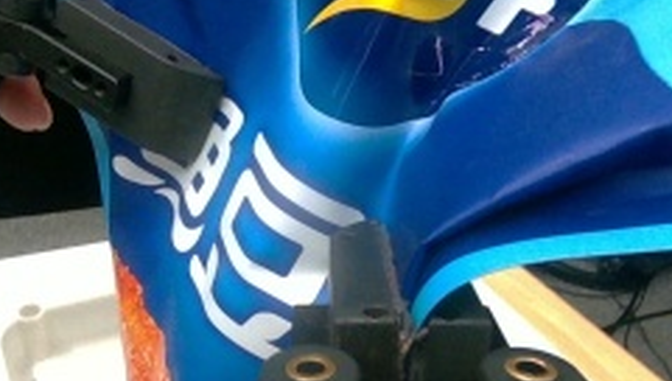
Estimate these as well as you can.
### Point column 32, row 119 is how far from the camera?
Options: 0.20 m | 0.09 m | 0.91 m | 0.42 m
0.20 m

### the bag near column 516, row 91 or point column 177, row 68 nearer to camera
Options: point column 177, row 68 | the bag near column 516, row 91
the bag near column 516, row 91

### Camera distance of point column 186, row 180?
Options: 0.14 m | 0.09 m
0.14 m

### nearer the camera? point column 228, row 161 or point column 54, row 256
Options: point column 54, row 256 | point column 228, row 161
point column 228, row 161

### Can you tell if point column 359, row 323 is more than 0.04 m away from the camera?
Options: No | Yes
Yes

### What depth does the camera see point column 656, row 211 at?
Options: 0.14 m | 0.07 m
0.07 m

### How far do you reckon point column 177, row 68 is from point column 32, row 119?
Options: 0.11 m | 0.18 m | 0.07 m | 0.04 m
0.11 m

